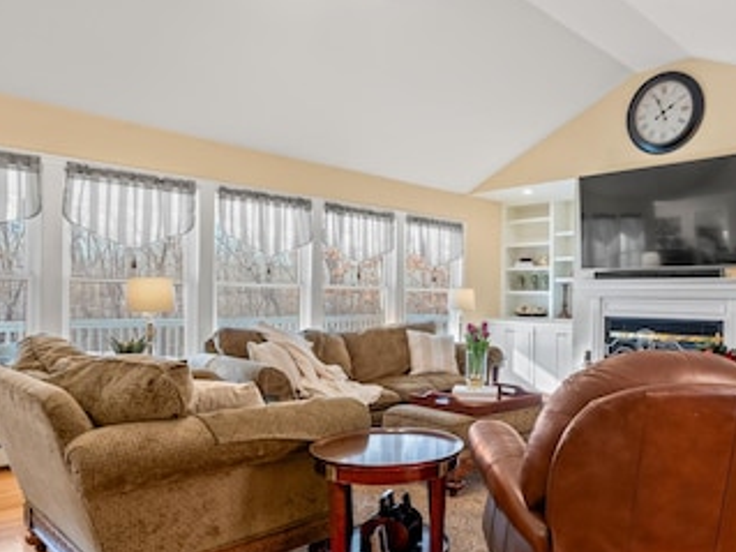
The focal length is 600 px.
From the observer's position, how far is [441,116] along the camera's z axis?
231 inches

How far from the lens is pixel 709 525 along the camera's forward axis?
1.62m

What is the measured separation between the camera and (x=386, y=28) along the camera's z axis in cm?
467

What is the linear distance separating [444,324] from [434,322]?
20.6 inches

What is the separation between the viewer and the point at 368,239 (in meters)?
6.55

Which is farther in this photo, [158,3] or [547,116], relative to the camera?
[547,116]

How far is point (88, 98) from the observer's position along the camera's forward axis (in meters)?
4.81

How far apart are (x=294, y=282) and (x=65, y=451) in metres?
4.01

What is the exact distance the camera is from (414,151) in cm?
630

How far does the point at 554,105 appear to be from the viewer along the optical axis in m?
6.06

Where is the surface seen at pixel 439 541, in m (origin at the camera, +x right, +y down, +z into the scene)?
(0.25, 0.91, 1.99)

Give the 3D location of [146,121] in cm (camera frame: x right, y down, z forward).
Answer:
(-164, -117, 516)

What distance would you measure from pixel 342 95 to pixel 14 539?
3.80 meters

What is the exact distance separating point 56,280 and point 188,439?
307 cm

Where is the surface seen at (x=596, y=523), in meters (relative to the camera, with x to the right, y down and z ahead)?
(0.68, 0.73, 1.65)

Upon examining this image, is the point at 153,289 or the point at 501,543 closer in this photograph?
the point at 501,543

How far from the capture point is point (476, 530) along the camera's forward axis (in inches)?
117

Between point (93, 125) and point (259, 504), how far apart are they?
3554mm

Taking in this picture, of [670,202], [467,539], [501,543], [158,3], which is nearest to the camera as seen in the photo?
[501,543]

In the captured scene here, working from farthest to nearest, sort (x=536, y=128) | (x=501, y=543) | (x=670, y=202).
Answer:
1. (x=536, y=128)
2. (x=670, y=202)
3. (x=501, y=543)

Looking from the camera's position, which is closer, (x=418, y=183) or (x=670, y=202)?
(x=670, y=202)

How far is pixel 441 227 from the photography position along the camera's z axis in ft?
23.7

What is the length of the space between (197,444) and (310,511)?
25.1 inches
